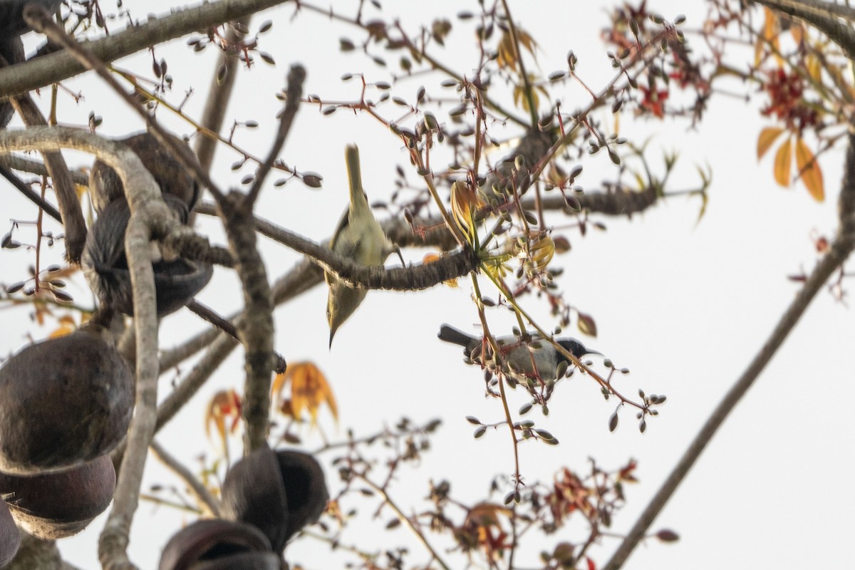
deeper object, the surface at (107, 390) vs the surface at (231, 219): the surface at (107, 390)
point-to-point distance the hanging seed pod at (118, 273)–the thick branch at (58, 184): 10.7cm
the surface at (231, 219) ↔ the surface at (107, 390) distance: 21.7cm
